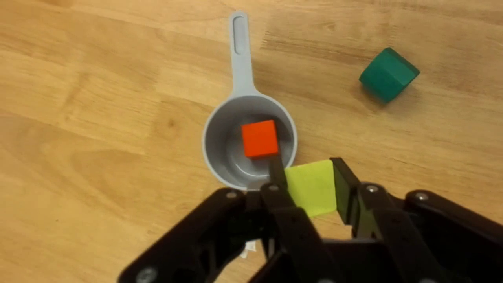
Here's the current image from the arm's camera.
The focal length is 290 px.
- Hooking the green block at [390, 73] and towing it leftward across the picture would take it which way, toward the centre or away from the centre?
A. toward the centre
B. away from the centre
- A.
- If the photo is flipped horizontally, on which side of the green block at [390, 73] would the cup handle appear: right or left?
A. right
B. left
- A.
